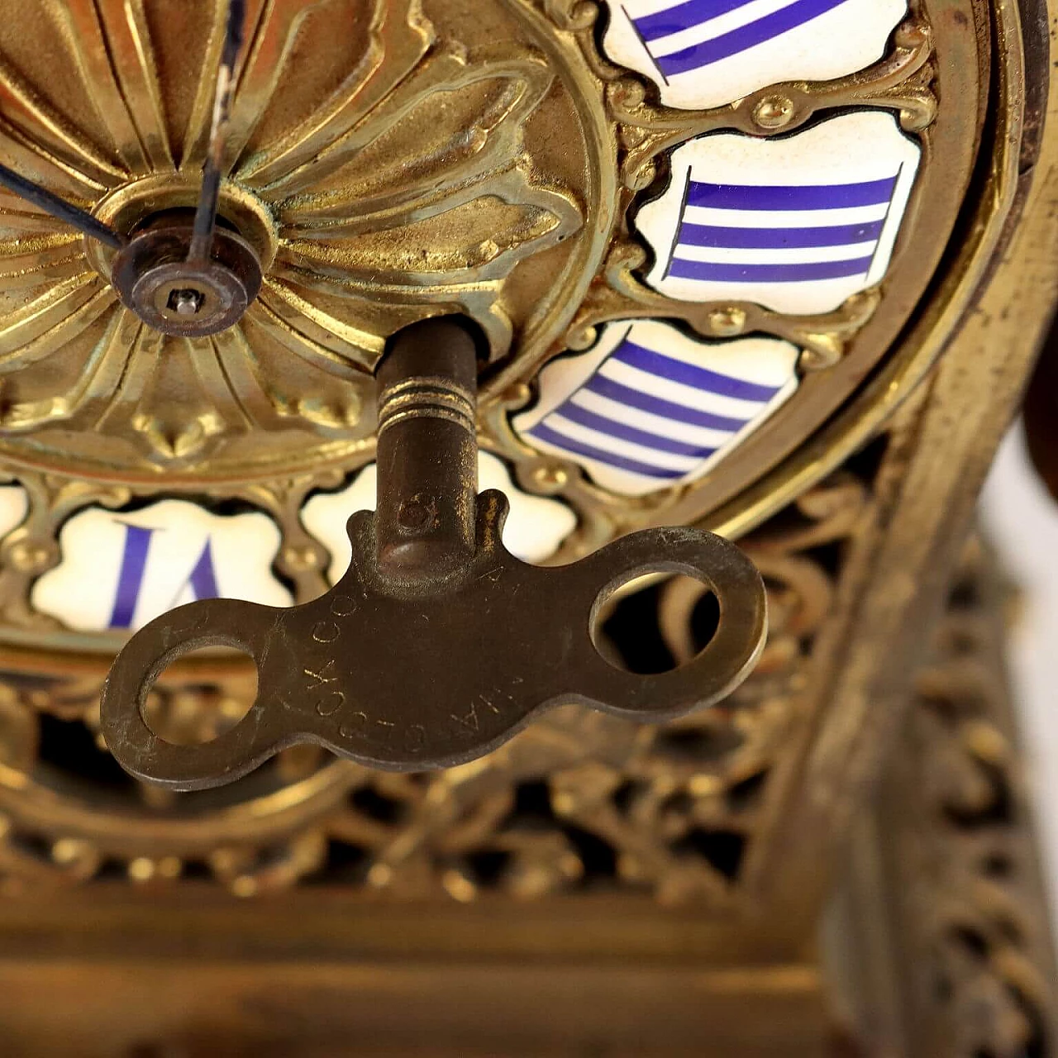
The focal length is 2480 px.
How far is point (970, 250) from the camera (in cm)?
20.8
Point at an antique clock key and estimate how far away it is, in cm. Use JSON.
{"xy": [430, 614], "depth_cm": 18.9}
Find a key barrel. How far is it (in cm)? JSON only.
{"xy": [427, 452], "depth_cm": 19.4}
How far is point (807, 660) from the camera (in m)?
0.26
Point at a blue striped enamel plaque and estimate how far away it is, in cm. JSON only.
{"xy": [783, 215], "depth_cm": 20.0}
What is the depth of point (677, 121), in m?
0.19
